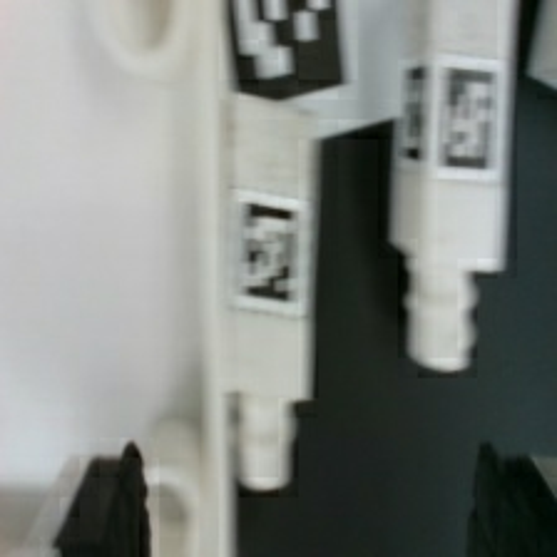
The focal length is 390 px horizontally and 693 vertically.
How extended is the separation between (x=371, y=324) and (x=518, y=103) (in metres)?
0.085

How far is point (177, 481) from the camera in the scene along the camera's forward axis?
0.172m

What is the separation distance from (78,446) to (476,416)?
0.626 ft

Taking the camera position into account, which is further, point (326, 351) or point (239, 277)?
point (326, 351)

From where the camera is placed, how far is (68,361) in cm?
17.7

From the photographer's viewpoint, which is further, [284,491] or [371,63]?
[284,491]

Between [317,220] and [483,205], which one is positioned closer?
[483,205]

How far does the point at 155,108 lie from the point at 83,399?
0.268 feet

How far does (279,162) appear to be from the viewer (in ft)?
0.536

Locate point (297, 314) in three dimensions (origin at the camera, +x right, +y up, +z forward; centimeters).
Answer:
(0.6, -1.0, 16.8)

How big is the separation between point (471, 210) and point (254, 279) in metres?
0.087

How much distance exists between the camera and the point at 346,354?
18.7 centimetres

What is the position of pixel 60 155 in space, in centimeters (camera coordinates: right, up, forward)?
(-9.2, 2.8, 16.4)

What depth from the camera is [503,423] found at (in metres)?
0.197

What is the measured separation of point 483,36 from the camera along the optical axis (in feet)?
0.469

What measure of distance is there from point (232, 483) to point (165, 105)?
104 mm

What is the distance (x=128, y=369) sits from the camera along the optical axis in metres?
0.179

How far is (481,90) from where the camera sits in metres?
0.145

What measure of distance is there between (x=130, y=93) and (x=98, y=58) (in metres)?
0.014

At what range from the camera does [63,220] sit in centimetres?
16.8

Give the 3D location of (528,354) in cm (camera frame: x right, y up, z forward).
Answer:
(12.0, -2.2, 19.3)
